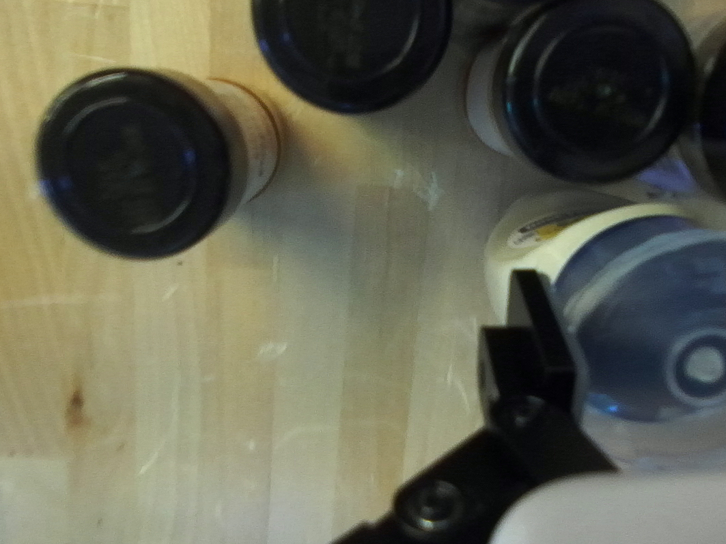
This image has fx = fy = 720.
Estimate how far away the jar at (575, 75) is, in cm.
16.6
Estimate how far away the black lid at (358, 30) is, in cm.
16.0
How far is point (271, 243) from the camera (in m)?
0.279
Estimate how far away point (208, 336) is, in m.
0.289
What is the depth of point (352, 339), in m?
0.292
